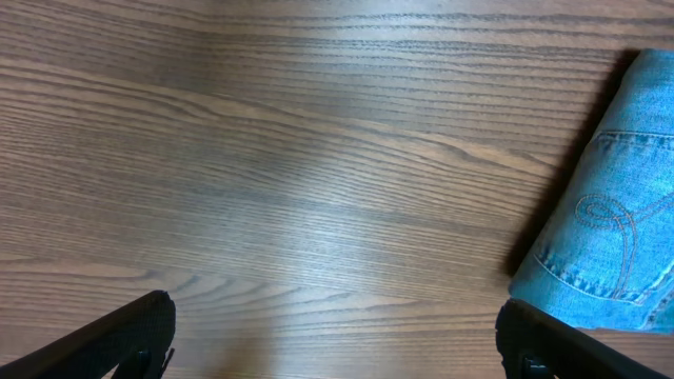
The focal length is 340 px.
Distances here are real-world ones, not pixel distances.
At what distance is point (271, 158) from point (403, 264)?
0.157 m

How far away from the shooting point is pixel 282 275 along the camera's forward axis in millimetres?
314

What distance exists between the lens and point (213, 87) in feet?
0.792

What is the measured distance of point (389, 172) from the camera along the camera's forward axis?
0.913 ft

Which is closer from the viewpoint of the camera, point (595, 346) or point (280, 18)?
point (595, 346)

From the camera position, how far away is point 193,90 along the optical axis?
0.241 meters

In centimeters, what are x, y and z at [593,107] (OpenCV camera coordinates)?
(20.3, -6.6, 26.8)

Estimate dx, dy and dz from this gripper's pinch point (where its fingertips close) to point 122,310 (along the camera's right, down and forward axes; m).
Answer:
(-0.049, -0.006, -0.017)

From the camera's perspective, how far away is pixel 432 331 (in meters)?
0.359

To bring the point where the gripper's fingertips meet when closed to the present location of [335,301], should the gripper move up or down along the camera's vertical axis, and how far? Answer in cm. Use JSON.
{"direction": "down", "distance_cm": 7.4}

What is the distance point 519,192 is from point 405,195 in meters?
0.101

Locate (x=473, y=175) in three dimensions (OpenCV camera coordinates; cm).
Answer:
(11.3, -1.3, 28.6)

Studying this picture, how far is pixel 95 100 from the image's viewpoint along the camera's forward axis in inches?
9.41

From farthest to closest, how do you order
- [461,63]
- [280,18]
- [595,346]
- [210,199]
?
[210,199] > [461,63] > [280,18] > [595,346]

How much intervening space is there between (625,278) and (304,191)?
0.266 metres

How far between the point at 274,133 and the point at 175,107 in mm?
72

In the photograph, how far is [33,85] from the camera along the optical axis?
23.2cm

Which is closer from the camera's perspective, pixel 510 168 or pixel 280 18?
pixel 280 18

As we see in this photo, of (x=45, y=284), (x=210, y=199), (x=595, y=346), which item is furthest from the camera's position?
(x=45, y=284)

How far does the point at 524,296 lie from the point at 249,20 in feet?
1.041

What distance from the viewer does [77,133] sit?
0.812 ft

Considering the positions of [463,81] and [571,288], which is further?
[571,288]

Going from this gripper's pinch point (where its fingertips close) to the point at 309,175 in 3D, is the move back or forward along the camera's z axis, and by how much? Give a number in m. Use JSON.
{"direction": "forward", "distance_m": 0.179}

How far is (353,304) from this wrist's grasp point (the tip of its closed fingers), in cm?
25.3

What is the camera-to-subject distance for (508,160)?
0.282m

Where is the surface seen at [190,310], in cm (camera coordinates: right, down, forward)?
(-14.1, 11.4, 32.4)

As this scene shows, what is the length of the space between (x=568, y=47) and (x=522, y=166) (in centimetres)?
9.4
